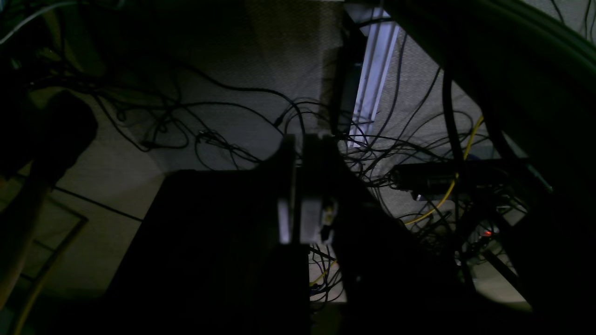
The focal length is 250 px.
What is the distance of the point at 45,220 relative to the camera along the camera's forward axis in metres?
1.065

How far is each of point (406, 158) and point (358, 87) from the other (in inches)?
11.41

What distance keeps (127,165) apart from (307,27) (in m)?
0.719

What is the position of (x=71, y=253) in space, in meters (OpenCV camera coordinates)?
(-1.157, 0.417, 1.243)

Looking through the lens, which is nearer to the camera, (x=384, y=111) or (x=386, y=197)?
(x=384, y=111)

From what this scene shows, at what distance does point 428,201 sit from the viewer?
2.667 ft

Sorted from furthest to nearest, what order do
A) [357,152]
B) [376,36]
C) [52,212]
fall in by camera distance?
[52,212] > [357,152] > [376,36]

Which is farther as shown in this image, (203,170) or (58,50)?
(203,170)

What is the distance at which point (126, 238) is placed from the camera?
1127 mm

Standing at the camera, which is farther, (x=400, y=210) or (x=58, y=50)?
(x=400, y=210)

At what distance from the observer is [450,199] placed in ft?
2.774

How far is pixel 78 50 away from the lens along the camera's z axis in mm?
586

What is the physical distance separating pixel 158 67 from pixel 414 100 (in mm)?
630

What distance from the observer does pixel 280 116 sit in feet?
2.249

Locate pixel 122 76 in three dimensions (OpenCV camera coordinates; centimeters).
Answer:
(-44.9, -23.5, 62.5)

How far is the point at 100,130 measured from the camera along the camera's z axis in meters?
0.743

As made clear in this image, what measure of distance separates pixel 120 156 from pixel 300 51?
2.184ft

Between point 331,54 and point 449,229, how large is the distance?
2.571 feet

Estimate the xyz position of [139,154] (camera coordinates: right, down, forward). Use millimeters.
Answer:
(-516, -51, 797)

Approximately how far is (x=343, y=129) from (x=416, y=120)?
0.623 ft

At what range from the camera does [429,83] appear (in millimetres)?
595

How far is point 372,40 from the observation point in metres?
0.514

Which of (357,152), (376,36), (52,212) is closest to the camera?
(376,36)
